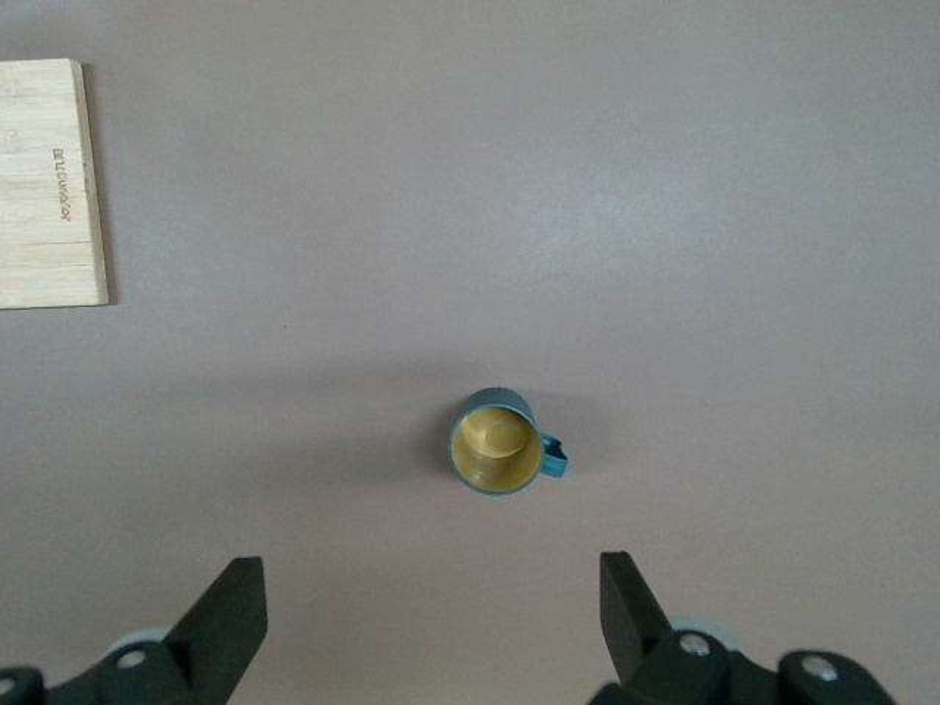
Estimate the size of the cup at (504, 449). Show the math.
Actual span: about 10.1 cm
Edges: (485, 390), (518, 489)
Span in the image = sqrt((518 - 485)^2 + (489 - 390)^2) = 104 px
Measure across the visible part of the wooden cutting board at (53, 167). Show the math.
Actual span: about 24.0 cm
Edges: (53, 60), (53, 306)
Span in the image = 306 - 60 = 246 px
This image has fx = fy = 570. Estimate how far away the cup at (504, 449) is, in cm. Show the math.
Depth = focal length * actual span / span in the image = 570 * 10.1 / 104 = 55.4 cm
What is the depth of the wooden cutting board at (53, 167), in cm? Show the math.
Depth = focal length * actual span / span in the image = 570 * 24.0 / 246 = 55.6 cm
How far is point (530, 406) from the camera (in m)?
0.588
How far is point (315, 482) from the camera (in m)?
0.608
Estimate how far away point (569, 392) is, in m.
0.585
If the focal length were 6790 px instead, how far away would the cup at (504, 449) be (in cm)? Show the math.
Depth = focal length * actual span / span in the image = 6790 * 10.1 / 104 = 659.4 cm
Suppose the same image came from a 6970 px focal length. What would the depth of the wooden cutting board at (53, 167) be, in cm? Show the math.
Depth = focal length * actual span / span in the image = 6970 * 24.0 / 246 = 680.0 cm
